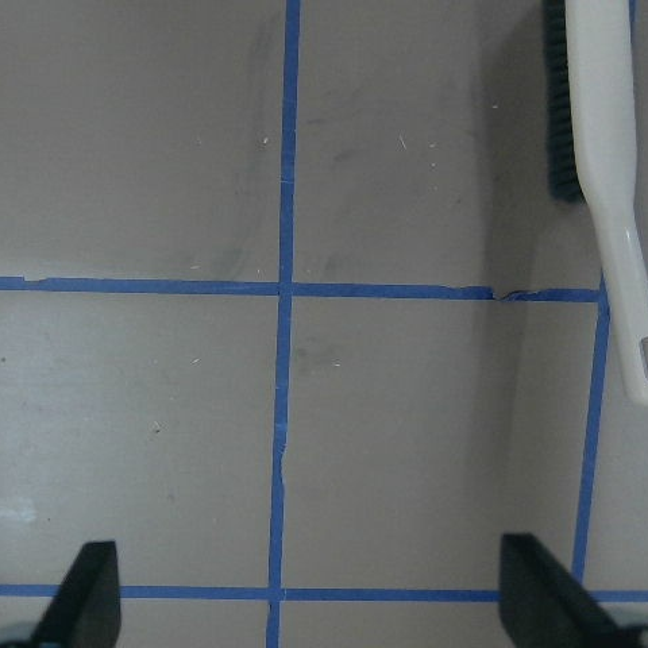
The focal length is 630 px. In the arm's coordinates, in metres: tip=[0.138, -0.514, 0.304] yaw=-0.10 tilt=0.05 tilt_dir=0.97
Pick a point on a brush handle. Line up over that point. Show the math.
Brush handle: pixel (598, 23)
Spot straight below the gripper: (268, 379)
Error right in the image ≈ 0.210 m
Error up in the image ≈ 0.228 m
Image right, in the arm's axes = (cos(yaw), sin(yaw)) = (cos(-0.10), sin(-0.10)) = (0.995, -0.100)
Image up, in the arm's axes = (-sin(yaw), cos(yaw)) = (0.100, 0.995)
Move = error right · image right + error up · image up = 0.210 · (0.995, -0.100) + 0.228 · (0.100, 0.995) = (0.232, 0.206) m
Goal = tip + move = (0.138, -0.514) + (0.232, 0.206) = (0.370, -0.308) m
Length of the move = √(0.232² + 0.206²) = 0.310 m
Lined up to begin with (within 0.02 m)? 0.310 ≥ 0.02, so no
